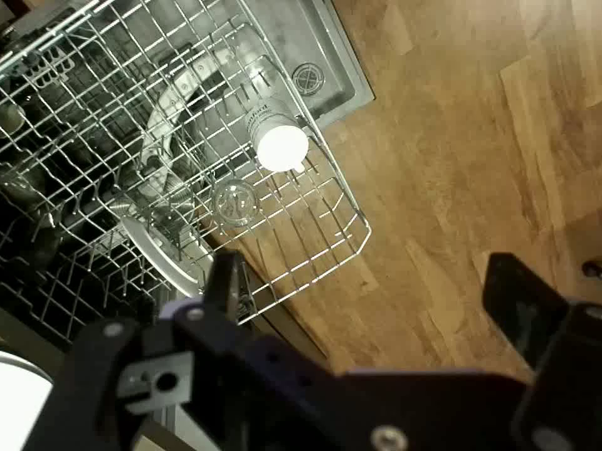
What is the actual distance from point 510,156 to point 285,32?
0.777 metres

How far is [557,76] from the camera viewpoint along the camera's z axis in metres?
1.176

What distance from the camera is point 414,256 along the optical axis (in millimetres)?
1417

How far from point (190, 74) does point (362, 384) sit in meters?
0.738

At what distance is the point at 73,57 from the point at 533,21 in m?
0.993

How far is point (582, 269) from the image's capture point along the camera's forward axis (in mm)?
1592

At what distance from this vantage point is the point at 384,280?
1.450 metres

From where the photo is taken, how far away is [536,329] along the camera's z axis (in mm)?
133

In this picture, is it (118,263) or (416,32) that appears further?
(416,32)

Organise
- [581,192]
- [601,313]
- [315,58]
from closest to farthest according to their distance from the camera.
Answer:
[601,313] < [315,58] < [581,192]

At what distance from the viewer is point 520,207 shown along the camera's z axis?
4.560 feet

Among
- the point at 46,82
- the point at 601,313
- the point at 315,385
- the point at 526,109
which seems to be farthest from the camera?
the point at 526,109

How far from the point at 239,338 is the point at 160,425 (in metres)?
0.642

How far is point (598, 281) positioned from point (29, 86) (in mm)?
1775

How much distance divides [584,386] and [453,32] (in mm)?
1130

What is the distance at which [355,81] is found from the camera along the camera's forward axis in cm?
88.0

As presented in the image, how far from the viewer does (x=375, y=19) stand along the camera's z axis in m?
1.024

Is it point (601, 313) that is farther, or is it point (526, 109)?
point (526, 109)

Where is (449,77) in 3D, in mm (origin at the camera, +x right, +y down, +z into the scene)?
(354, -355, 1126)

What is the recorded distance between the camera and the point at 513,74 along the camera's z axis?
115.2 centimetres

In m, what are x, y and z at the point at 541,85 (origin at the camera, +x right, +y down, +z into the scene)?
(0.599, -0.350, 1.183)

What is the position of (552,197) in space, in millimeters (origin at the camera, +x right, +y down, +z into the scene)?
(739, -82, 1395)
